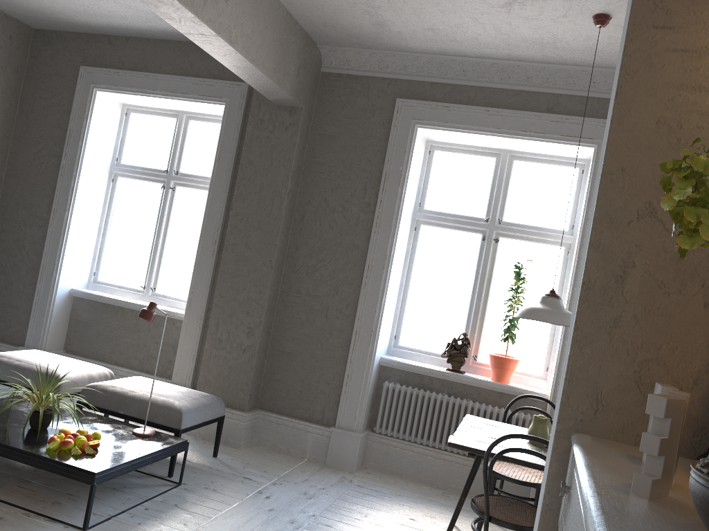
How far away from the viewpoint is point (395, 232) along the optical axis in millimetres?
4836

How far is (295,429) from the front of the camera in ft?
16.1

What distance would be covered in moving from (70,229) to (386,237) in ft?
9.95

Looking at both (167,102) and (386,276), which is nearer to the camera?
(386,276)

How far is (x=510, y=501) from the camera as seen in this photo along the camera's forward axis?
3.40 metres

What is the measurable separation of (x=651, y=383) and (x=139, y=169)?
18.7ft

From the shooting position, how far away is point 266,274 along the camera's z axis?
4899mm

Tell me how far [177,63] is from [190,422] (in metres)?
3.22

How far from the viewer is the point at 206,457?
14.8 feet

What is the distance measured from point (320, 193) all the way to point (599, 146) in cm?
219

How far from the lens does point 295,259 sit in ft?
16.6

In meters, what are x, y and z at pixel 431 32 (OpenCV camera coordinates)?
(0.35, -1.64, 4.32)

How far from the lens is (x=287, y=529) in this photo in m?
3.53

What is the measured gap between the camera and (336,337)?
4926mm

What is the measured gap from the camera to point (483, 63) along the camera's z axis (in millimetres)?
4669

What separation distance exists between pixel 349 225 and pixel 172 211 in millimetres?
1971

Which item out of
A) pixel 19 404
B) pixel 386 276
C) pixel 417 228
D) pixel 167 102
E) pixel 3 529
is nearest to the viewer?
pixel 3 529

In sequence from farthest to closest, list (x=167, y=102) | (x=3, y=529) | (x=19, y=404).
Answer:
1. (x=167, y=102)
2. (x=19, y=404)
3. (x=3, y=529)

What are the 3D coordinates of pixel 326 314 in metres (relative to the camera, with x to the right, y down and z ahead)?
(-0.44, 0.39, 4.96)

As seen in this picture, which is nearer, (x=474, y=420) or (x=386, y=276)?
(x=474, y=420)

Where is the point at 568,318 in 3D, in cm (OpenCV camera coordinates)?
(106, 30, 347)

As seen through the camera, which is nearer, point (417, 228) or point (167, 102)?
point (417, 228)

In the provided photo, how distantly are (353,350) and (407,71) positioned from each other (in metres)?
2.27
